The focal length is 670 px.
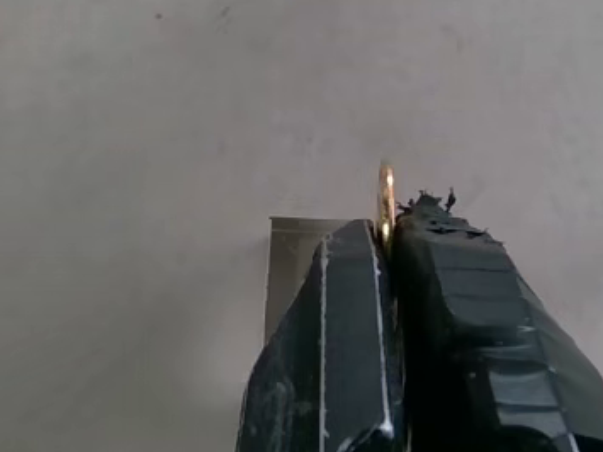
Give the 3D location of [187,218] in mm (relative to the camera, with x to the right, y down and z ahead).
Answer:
(-21, -1, 121)

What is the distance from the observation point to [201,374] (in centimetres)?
11.4

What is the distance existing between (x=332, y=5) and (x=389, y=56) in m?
0.016

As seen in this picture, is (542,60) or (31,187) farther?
(542,60)

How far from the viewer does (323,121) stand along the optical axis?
0.129 metres

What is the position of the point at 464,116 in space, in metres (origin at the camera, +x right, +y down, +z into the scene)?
(0.033, -0.023, 0.134)

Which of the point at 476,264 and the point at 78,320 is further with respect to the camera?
the point at 78,320

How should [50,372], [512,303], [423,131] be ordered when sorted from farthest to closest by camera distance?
1. [423,131]
2. [50,372]
3. [512,303]

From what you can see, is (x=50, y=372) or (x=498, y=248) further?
(x=50, y=372)

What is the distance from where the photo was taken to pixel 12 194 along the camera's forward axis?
0.119 m

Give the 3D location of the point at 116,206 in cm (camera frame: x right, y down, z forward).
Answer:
(-3.3, -0.4, 12.0)

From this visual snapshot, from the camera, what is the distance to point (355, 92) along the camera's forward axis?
0.132m

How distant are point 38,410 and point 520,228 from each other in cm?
9.3

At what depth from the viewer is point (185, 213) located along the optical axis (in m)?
0.121

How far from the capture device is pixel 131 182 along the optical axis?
0.121 meters

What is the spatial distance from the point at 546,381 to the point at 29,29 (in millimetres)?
112

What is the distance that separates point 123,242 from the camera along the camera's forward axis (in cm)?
11.9

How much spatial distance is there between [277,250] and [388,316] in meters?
0.053

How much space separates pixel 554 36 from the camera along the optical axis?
14.2 centimetres

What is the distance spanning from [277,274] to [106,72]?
5.1 centimetres

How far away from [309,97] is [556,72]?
0.055m

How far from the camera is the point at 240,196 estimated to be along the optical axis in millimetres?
124

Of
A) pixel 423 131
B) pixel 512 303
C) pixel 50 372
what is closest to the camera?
pixel 512 303
